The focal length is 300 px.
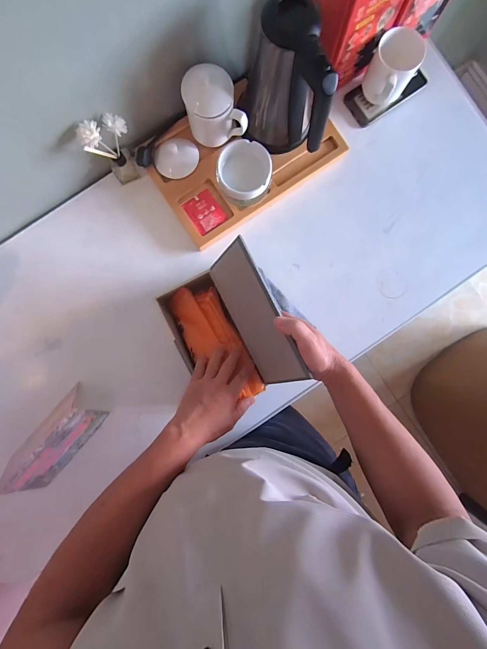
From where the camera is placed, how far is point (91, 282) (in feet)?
2.032

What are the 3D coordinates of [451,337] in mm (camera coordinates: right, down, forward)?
(993, 62, 1422)

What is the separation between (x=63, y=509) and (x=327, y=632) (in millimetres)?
669

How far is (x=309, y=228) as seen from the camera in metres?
0.628

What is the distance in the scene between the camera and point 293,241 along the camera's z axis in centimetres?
63.2

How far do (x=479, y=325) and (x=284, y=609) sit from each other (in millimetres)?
1656

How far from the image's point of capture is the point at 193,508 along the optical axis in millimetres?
310

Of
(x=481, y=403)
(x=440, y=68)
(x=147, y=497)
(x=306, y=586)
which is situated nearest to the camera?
(x=306, y=586)

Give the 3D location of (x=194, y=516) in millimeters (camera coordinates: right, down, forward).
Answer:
(-49, 193, 298)

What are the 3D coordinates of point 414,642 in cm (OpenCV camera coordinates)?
(9.6, 17.8, 16.7)

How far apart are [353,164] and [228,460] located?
2.039 ft

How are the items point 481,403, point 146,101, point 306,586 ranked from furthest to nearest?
point 481,403, point 146,101, point 306,586

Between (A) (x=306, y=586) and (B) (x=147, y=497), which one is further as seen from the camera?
(B) (x=147, y=497)

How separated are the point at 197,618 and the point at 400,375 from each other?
4.776 feet

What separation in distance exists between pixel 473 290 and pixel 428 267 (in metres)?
1.008

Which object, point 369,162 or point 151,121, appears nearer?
point 151,121

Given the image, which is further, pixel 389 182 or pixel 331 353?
pixel 389 182

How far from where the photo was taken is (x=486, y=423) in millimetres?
1235

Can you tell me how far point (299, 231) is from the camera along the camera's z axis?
629 millimetres

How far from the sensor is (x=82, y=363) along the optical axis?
0.609 m

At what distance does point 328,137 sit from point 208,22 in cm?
28.2

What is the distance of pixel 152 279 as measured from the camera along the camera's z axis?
0.624m

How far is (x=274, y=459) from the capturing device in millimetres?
388
